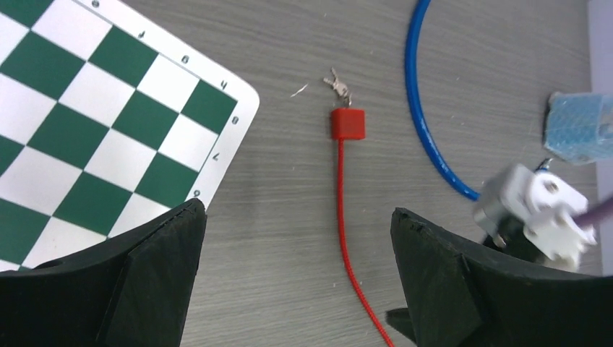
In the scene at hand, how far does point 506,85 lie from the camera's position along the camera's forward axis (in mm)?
496

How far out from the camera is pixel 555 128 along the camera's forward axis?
1.723 feet

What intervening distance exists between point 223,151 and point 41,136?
0.13 meters

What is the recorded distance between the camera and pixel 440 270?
9.3 centimetres

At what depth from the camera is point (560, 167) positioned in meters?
0.56

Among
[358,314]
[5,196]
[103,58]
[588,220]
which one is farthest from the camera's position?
[358,314]

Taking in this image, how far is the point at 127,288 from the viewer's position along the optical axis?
78 mm

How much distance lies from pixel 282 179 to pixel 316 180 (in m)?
0.04

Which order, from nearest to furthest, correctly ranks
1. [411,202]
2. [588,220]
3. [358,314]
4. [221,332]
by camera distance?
[588,220], [221,332], [358,314], [411,202]

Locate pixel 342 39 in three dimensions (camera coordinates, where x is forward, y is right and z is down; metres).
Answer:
(0.349, 0.040, -0.151)

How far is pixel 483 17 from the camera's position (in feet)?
1.57

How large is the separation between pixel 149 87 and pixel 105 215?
107 millimetres

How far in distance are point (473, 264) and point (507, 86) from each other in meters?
0.53

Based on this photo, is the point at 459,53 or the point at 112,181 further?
the point at 459,53

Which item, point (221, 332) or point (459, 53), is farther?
point (459, 53)

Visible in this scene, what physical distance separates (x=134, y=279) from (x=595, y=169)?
83.4 cm

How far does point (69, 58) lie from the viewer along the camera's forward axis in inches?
8.99

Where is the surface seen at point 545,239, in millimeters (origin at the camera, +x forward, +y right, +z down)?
(154, 119, 33)

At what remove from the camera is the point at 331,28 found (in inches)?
13.49

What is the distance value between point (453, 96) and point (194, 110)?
0.35 meters

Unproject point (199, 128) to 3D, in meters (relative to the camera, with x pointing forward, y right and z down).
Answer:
(0.269, -0.093, -0.040)

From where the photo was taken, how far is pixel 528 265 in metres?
0.07
